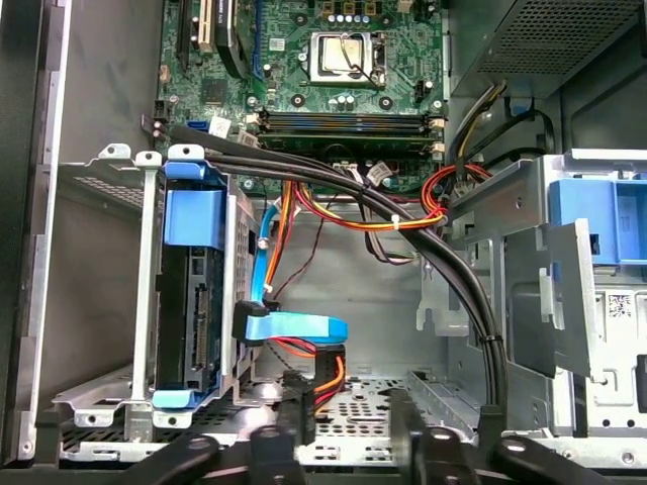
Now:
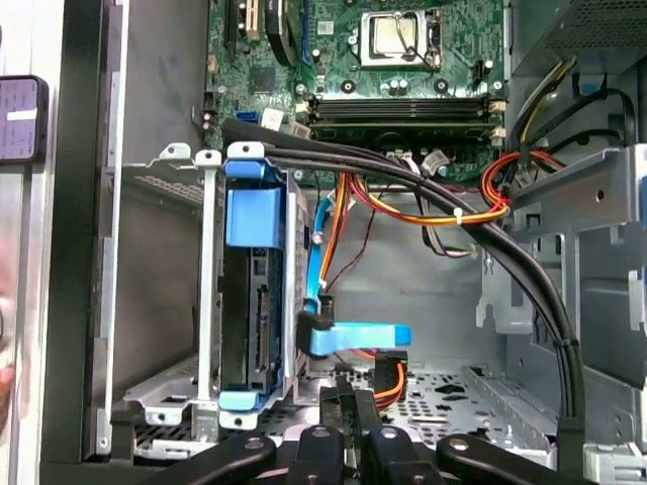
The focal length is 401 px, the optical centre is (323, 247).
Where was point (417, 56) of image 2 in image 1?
[362, 74]
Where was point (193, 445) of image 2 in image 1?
[124, 445]
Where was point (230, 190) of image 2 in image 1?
[170, 190]
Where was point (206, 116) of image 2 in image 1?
[157, 124]
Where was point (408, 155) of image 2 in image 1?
[354, 166]
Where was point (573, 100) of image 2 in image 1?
[505, 120]
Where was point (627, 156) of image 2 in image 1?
[538, 165]
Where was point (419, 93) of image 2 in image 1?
[365, 109]
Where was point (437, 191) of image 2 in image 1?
[378, 199]
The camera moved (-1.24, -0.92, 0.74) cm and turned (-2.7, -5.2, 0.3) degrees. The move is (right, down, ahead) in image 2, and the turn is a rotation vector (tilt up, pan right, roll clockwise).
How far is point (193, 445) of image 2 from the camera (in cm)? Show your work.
Same point in image 1: (124, 445)
Lens distortion: small
Without the rotation = (124, 445) rotated by (2.7, 5.2, -0.3) degrees = (172, 416)
Parallax in y = 416 - 445 = -29 px
Pixels from centre = 416 - 247 = 169 px
Depth = (focal length * move down - pixels from centre * move ahead) / parallax = (401 * (-0.92) - 169 * 0.74) / (-29) = (-368.92 - 125.06) / (-29) = -493.98 / (-29) = 17.0 cm
